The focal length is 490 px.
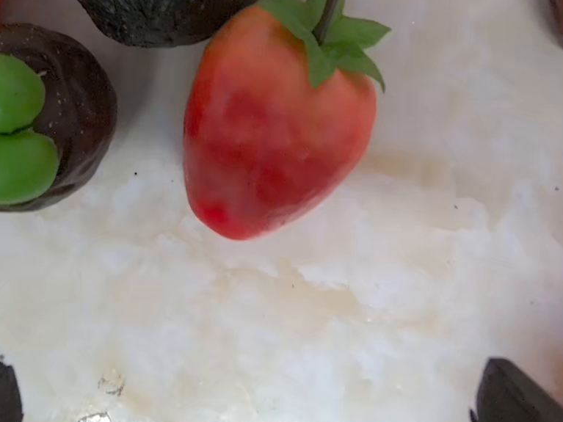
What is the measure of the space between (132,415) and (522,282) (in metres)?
0.15

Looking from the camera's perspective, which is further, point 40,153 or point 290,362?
point 290,362

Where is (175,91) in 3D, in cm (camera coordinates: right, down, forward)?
(-4.1, -4.3, 18.1)

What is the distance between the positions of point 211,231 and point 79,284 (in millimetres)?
54

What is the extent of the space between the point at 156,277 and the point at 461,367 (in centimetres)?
11.5

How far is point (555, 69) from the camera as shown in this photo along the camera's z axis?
18.5 centimetres

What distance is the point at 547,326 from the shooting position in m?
0.20

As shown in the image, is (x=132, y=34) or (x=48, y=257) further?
(x=48, y=257)

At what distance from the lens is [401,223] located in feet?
0.62

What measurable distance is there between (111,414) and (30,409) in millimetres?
31

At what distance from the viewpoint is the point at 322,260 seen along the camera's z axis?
190 millimetres

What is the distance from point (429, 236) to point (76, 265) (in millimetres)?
132

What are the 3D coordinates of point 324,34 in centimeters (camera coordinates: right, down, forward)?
(1.2, -4.9, 14.1)

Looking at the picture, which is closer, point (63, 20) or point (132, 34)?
point (132, 34)

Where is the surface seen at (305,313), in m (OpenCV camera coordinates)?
(0.008, 0.033, 0.192)

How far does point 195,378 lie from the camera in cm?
19.4

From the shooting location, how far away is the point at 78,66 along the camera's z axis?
144 mm

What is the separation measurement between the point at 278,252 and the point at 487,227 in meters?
0.08

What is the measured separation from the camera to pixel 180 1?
0.432 feet

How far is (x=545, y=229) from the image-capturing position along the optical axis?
0.629 feet

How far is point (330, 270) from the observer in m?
0.19
